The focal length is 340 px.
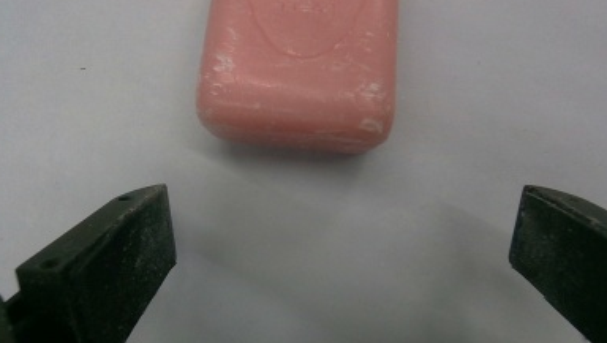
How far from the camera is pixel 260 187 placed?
4.27 inches

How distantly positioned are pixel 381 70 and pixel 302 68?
0.065 ft

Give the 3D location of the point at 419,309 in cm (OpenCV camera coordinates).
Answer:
(3.5, 4.2, 10.2)

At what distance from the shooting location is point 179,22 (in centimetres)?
11.9

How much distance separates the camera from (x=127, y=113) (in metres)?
0.113

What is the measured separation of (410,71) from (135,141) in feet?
0.306

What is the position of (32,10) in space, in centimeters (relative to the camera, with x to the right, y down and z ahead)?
(-9.2, -5.5, 12.0)

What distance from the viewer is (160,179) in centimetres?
10.9

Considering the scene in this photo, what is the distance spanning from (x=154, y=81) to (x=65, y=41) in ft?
0.110

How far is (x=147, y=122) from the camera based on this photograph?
112 millimetres

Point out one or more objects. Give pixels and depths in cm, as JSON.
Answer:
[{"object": "soap bar", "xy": [299, 65], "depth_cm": 8.6}]

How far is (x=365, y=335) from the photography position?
0.329ft

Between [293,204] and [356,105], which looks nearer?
[356,105]

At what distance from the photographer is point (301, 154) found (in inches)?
4.34

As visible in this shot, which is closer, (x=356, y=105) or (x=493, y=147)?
(x=356, y=105)

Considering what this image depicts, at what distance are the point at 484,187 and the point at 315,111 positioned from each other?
0.208 feet

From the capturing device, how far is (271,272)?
0.340ft
